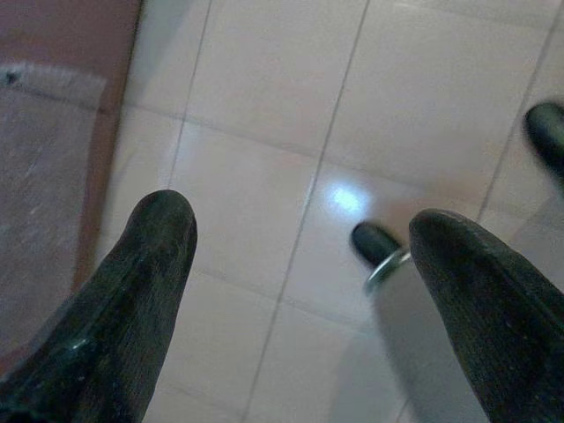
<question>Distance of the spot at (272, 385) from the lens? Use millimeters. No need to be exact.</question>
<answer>709 millimetres</answer>
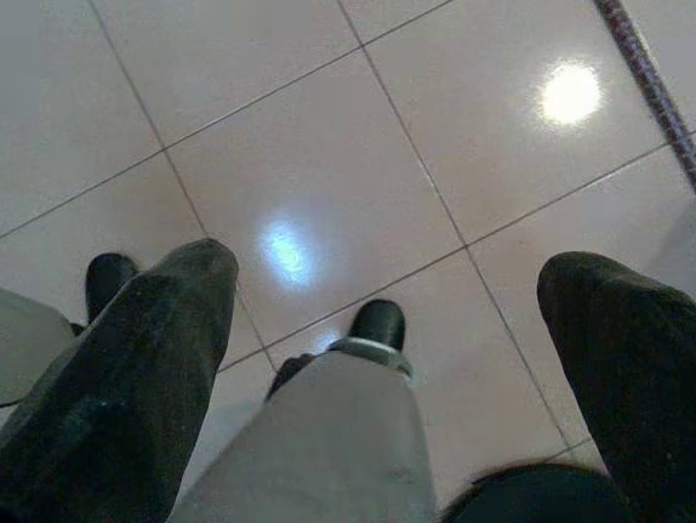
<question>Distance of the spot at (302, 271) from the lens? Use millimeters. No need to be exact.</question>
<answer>639 millimetres</answer>
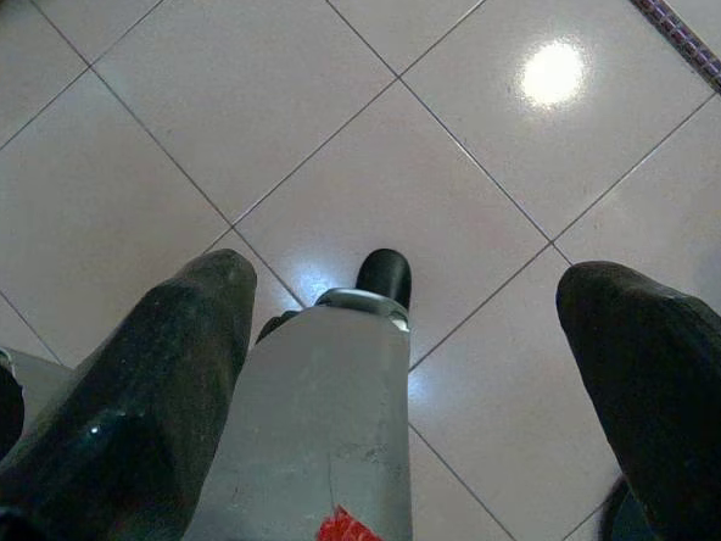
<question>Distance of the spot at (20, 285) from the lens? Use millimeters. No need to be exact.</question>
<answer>648 millimetres</answer>
